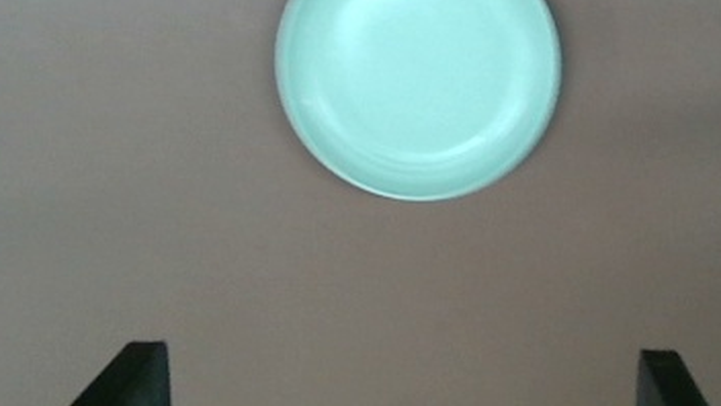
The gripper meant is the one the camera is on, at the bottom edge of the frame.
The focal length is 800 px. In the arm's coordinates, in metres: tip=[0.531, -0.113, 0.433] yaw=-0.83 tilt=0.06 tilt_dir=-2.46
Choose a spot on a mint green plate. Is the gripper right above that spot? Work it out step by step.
Mint green plate: pixel (418, 64)
Going straight down, the gripper lands at: (443, 84)
Error right in the picture ≈ -0.018 m
Error up in the picture ≈ 0.015 m
Picture right, in the arm's axes = (cos(yaw), sin(yaw)) = (cos(-0.83), sin(-0.83)) = (0.675, -0.738)
Picture up, in the arm's axes = (-sin(yaw), cos(yaw)) = (0.738, 0.675)
Move = error right × picture right + error up × picture up = -0.018 × (0.675, -0.738) + 0.015 × (0.738, 0.675) = (-0.001, 0.023) m
Target = tip + move = (0.531, -0.113) + (-0.001, 0.023) = (0.530, -0.090) m
Distance to move = √((-0.001)² + 0.023²) = 0.023 m
Lined up (within 0.02 m)? 0.023 ≥ 0.02, so no
